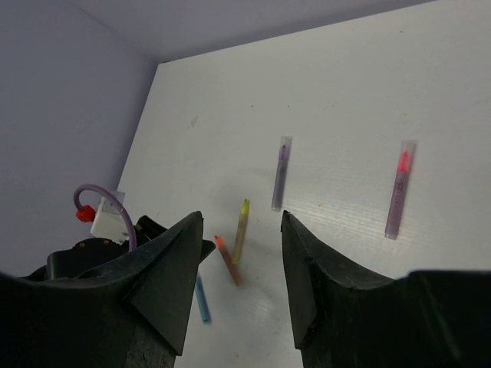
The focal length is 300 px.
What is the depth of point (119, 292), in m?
0.060
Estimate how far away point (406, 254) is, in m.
0.340
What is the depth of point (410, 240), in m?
0.341
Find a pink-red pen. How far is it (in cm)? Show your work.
Position in the image: (398, 190)
Edges: (389, 239), (410, 140)
Size in the image = √((410 − 389)² + (239 − 140)²) = 101 px
True size ≈ 12.3 cm
Depth = focal length × true size ÷ size in the image = 300 × 12.3 ÷ 101 = 36.5 cm
